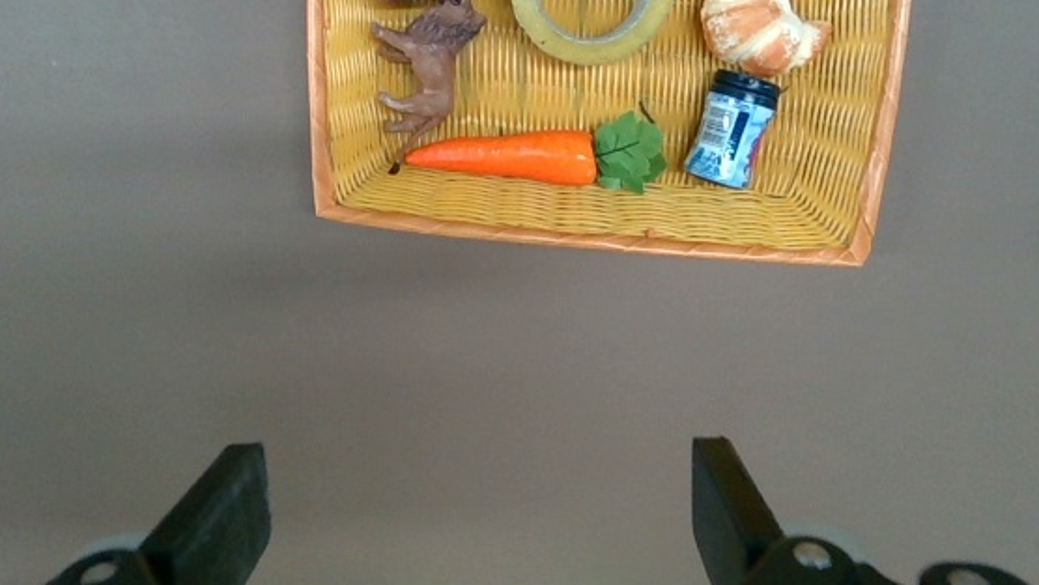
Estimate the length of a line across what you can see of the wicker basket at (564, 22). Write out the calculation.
True span ≈ 39.1 cm
Edge pixels: (309, 4), (903, 48)
Apparent span = √((903 - 309)² + (48 - 4)²) = 596 px
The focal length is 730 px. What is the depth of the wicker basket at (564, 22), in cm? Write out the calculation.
Depth = focal length × true span / apparent span = 730 × 39.1 / 596 = 47.9 cm
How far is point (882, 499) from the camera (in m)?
0.605
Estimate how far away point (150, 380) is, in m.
0.601
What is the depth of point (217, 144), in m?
0.563
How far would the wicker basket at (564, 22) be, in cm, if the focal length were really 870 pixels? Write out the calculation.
Depth = focal length × true span / apparent span = 870 × 39.1 / 596 = 57.1 cm
